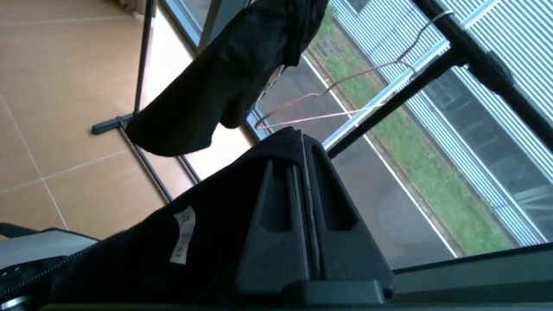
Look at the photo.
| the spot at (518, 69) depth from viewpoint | 70.2 centimeters |
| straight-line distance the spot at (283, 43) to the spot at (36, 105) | 126.3 centimeters |
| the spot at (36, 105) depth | 118.3 centimeters |
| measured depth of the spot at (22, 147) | 109.5 centimeters |
